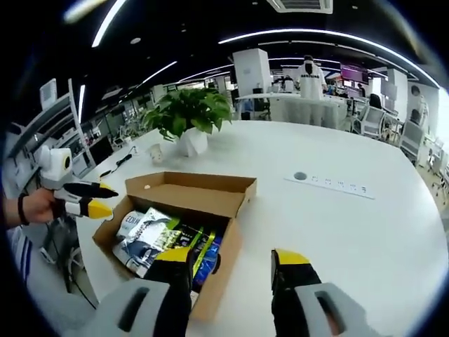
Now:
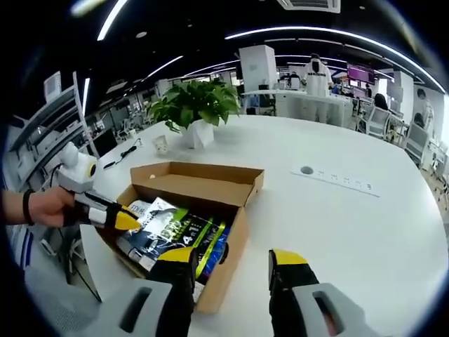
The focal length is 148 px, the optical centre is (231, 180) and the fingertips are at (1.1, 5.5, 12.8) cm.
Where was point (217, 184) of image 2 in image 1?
[210, 194]
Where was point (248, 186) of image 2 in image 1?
[240, 194]
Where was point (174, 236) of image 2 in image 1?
[166, 245]
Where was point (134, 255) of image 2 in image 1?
[131, 265]
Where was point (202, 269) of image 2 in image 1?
[194, 278]
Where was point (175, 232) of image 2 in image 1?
[168, 242]
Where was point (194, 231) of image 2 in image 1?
[185, 241]
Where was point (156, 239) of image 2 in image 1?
[149, 248]
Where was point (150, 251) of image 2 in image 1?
[144, 260]
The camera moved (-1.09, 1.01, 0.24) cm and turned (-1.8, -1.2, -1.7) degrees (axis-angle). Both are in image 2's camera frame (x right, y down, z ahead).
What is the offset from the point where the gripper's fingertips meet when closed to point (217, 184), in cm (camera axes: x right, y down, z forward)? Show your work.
Match in image 1: (210, 194)
Lens distortion: small
With the camera's turn undone = (210, 194) rotated by (1.8, 1.2, 1.7) degrees = (213, 189)
Parallax in y = 189 − 184 = 5 px, too small to triangulate
Depth by eye ≈ 34.8 cm
Right of the camera = (x − centre x) × depth / focal length = (217 − 231) × 34.8 / 148 = -3.3 cm
Down from the camera = (y − centre y) × depth / focal length = (184 − 180) × 34.8 / 148 = 0.9 cm
From the fingertips = (right, down, depth) − fingertips = (-3.3, 0.9, 34.8) − (1.1, 5.5, 12.8) = (-4.4, -4.6, 22.0) cm
If I closed now, would that point be between the fingertips? no
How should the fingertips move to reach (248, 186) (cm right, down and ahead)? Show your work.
Match in image 1: (240, 194)
Lens distortion: small
With the camera's turn undone = (240, 194) rotated by (1.8, 1.2, 1.7) degrees = (243, 190)
Parallax in x = 243 − 248 = -5 px, too small to triangulate
Depth by eye ≈ 33.9 cm
Right of the camera = (x − centre x) × depth / focal length = (248 − 231) × 33.9 / 148 = 3.9 cm
Down from the camera = (y − centre y) × depth / focal length = (186 − 180) × 33.9 / 148 = 1.4 cm
From the fingertips = (right, down, depth) − fingertips = (3.9, 1.4, 33.9) − (1.1, 5.5, 12.8) = (2.8, -4.1, 21.1) cm
If I closed now, would that point be between the fingertips? no
